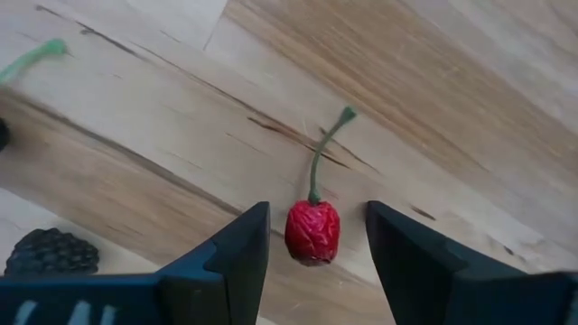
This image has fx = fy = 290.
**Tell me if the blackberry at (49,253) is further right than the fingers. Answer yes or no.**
no

